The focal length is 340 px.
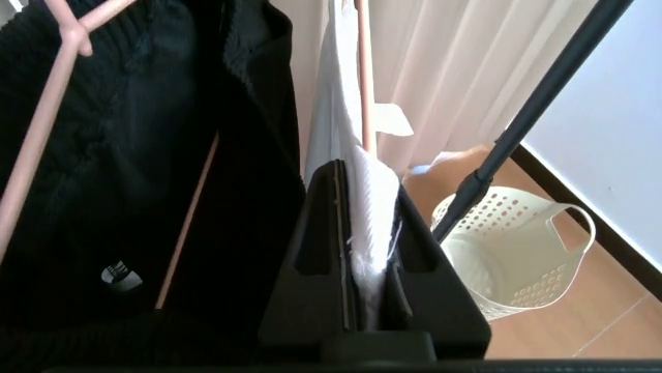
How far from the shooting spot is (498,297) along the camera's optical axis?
1.020 m

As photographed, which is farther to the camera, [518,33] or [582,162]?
[582,162]

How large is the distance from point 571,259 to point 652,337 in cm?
47.6

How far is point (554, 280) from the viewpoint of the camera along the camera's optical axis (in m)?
0.879

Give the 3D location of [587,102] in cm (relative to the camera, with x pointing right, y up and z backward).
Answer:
(82.0, 27.0, -104.9)

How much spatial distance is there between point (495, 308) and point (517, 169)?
685 millimetres

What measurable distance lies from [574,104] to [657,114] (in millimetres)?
214

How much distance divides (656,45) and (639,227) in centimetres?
55.1

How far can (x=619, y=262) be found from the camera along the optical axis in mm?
1150

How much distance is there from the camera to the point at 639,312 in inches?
41.85

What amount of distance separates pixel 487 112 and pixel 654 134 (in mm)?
436

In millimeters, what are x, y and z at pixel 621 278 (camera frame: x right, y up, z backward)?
(999, -310, -1129)

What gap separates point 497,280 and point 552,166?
51.9 centimetres

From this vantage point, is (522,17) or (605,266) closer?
(522,17)

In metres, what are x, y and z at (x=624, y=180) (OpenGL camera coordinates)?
(0.932, 0.021, -1.043)

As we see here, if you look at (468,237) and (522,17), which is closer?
(522,17)

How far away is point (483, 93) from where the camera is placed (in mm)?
996

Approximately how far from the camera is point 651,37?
2.818 ft

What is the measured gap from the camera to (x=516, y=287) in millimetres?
990

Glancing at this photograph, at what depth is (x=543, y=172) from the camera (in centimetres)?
126.9

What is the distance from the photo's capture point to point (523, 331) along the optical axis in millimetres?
1028
